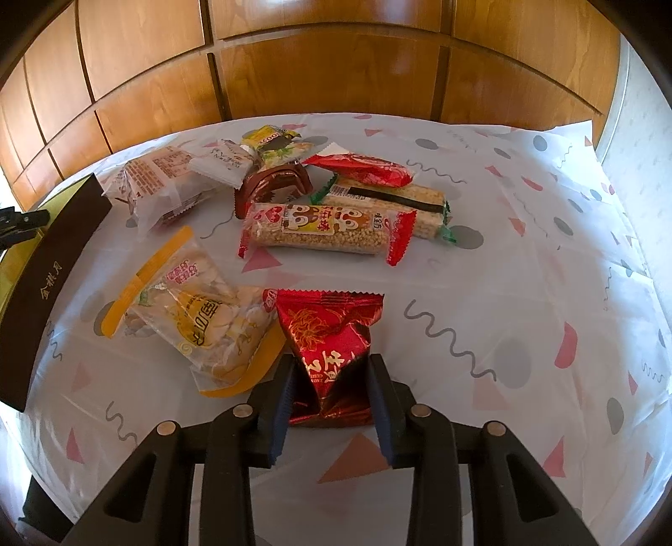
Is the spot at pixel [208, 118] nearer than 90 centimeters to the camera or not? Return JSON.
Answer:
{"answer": true}
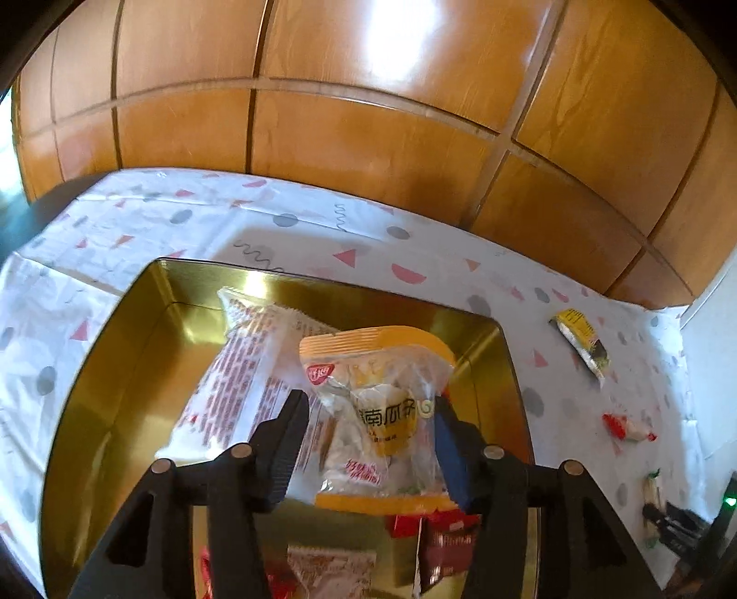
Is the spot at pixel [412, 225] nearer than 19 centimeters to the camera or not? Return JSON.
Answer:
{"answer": false}
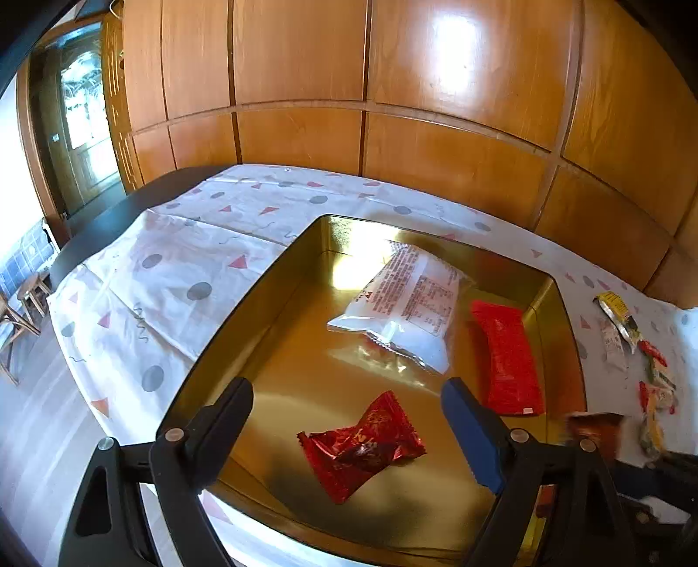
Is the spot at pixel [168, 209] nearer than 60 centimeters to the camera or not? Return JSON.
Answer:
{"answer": true}
